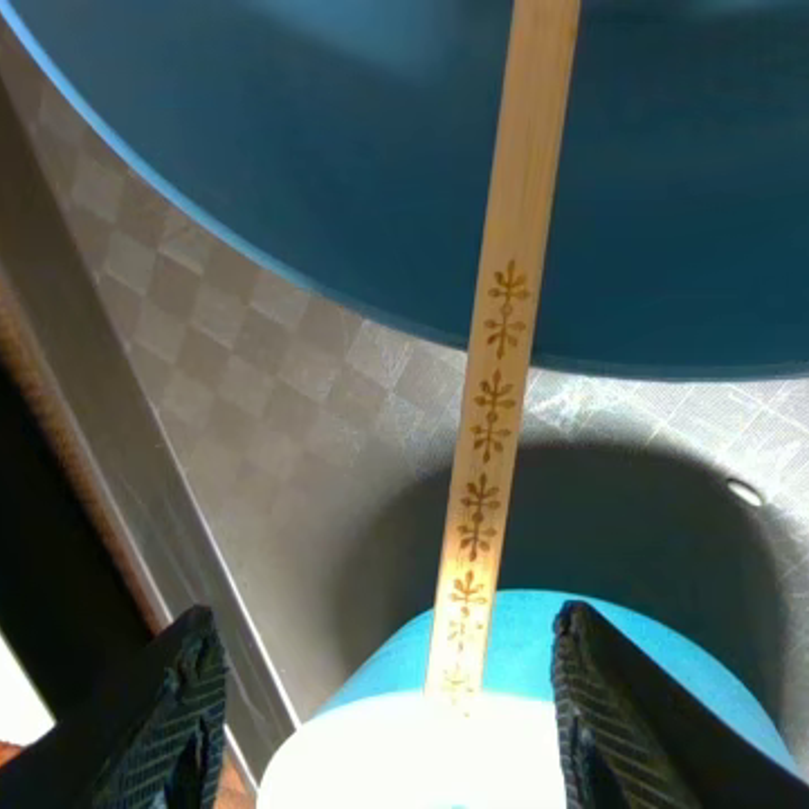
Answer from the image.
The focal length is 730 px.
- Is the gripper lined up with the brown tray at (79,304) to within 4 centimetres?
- no
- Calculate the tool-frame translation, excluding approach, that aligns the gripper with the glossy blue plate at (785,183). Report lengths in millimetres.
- Move the gripper 58 millimetres right and 57 millimetres up.
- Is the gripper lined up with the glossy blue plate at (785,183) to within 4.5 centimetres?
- no
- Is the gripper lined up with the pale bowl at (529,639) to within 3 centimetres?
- no
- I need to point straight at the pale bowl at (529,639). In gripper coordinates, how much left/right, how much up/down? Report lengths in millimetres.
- In the gripper's own frame, pointing the fingers straight at the pale bowl at (529,639) calls for a shift of 30 millimetres right and 27 millimetres down.
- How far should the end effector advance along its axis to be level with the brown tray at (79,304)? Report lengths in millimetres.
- That'd be 97 millimetres.
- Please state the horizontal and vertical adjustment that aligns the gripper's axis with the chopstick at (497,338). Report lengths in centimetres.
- To center the chopstick at (497,338) on the tool axis, the gripper moves 1.5 centimetres right and 4.2 centimetres up.
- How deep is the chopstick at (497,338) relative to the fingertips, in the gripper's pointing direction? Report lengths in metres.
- Estimated 0.010 metres.
